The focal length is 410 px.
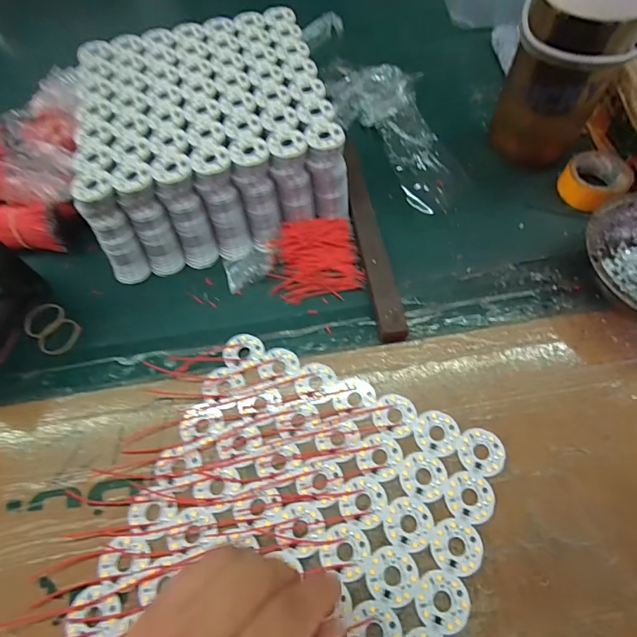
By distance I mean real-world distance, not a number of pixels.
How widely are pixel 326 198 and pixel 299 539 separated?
261 mm

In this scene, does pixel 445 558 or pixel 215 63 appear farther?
pixel 215 63

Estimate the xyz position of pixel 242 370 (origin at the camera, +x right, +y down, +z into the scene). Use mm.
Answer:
(-58, 39, 312)

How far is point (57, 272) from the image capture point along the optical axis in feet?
1.189

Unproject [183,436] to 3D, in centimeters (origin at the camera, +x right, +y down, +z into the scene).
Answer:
(-9.5, 8.3, 29.1)

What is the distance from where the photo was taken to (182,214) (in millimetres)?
336

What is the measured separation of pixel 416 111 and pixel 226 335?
319 mm

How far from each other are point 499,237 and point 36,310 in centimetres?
40.4

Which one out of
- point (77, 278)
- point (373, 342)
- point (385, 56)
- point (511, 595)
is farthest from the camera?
point (385, 56)

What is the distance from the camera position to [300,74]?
0.367 m

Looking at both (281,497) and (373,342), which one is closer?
(281,497)

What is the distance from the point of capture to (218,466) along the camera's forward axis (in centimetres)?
28.0

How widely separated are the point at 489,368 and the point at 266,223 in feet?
0.706

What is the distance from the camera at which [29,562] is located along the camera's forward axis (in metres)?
0.257

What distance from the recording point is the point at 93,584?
0.823 ft

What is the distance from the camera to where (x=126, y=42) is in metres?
0.406

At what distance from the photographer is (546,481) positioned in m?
0.270

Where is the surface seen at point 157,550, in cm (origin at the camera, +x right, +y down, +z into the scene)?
(-10.1, 14.6, 25.9)

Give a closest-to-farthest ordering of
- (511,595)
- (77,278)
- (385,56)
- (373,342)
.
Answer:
(511,595) → (373,342) → (77,278) → (385,56)

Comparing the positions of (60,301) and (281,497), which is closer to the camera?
(281,497)

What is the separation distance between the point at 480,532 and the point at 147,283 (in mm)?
316

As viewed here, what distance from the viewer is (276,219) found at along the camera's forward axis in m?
0.358

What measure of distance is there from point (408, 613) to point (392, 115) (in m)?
0.441
